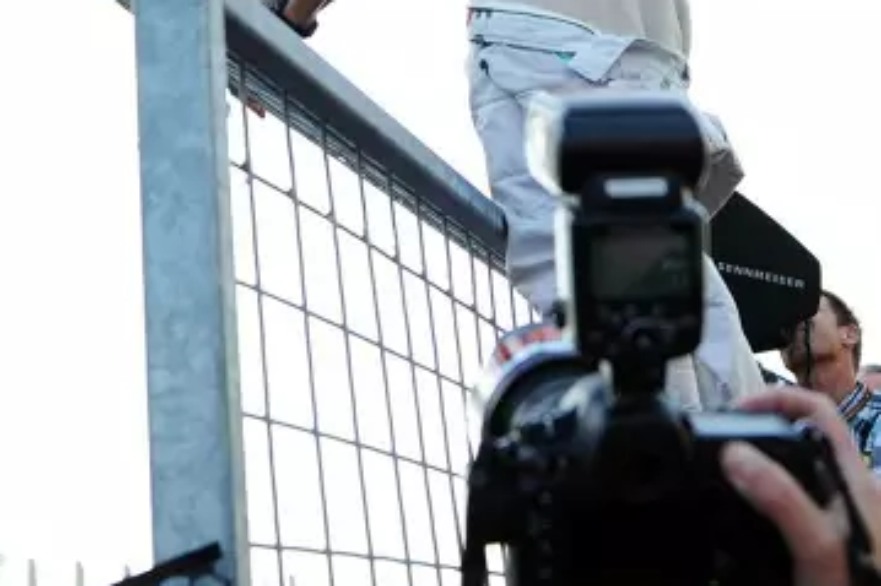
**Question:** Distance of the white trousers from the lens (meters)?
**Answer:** Around 3.25 m.

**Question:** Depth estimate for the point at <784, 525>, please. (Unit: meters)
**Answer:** Around 2.12 m.

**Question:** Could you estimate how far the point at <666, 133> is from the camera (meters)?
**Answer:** Around 2.07 m.

